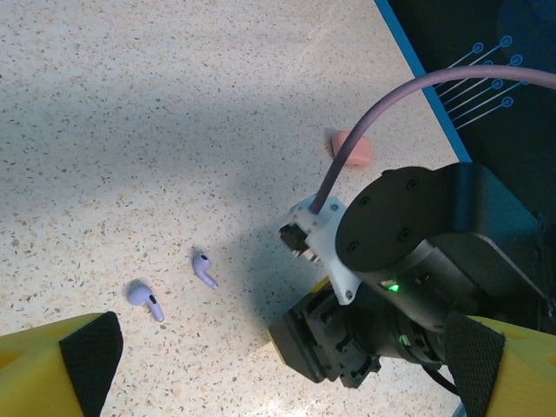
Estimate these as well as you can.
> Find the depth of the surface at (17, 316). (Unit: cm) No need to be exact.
22 cm.
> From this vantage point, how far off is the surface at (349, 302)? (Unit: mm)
226 mm.
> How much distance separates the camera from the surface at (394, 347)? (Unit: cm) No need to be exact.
21 cm.
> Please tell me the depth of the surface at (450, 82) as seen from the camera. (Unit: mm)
649 mm.
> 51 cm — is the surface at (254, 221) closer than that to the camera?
Yes.
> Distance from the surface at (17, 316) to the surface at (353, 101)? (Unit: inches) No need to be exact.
18 in.
